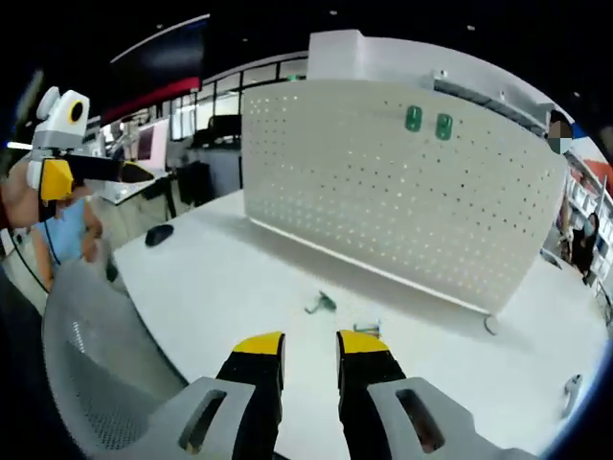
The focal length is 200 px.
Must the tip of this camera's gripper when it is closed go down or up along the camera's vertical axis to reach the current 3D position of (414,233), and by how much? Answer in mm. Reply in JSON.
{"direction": "up", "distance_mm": 63}

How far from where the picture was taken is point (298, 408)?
0.603 feet

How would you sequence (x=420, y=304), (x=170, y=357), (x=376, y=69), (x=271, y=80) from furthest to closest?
(x=271, y=80) → (x=376, y=69) → (x=420, y=304) → (x=170, y=357)

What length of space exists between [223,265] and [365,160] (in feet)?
1.147

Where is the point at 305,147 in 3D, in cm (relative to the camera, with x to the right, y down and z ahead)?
(-1.0, -18.3, 38.2)

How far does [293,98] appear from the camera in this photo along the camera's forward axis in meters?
0.341

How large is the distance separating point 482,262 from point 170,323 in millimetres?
567

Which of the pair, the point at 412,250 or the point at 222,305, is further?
the point at 412,250

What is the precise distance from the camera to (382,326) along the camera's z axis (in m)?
0.301

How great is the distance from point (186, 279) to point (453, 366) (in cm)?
51.9

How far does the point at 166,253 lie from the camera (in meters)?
0.414

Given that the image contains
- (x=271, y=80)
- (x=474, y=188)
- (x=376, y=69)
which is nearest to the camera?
(x=474, y=188)

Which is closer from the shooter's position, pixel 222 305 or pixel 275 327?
pixel 275 327

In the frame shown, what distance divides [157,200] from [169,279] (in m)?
3.270

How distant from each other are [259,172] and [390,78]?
2665 millimetres

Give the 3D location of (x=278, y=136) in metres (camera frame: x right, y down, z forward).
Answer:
(-0.069, -0.221, 0.402)

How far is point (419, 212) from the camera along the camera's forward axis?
0.318 meters

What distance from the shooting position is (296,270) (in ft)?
1.346

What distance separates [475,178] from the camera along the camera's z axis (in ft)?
0.773

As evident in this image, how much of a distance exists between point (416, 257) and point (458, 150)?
21.4 cm

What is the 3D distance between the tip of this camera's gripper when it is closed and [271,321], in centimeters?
20.3

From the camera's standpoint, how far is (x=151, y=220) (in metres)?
2.069

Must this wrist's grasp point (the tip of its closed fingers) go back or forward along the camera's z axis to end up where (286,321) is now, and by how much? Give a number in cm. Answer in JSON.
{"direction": "forward", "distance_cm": 17.6}

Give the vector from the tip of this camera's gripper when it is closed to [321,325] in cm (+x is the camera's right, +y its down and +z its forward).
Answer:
(0.7, 8.4, 17.4)

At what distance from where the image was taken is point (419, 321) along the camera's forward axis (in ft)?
0.999

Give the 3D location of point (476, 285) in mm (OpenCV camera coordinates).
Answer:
(333, 95, 297)

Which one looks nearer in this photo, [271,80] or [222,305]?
[222,305]
